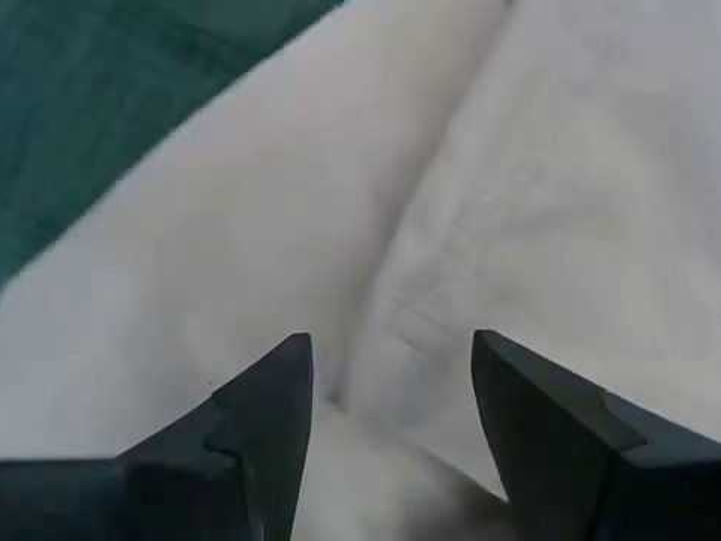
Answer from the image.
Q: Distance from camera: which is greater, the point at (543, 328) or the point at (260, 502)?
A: point at (543, 328)
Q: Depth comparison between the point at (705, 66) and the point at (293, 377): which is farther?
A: point at (705, 66)
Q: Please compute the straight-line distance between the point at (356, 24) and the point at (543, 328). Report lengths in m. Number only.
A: 0.106
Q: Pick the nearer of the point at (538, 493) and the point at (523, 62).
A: point at (538, 493)
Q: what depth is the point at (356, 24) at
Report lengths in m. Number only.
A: 0.148
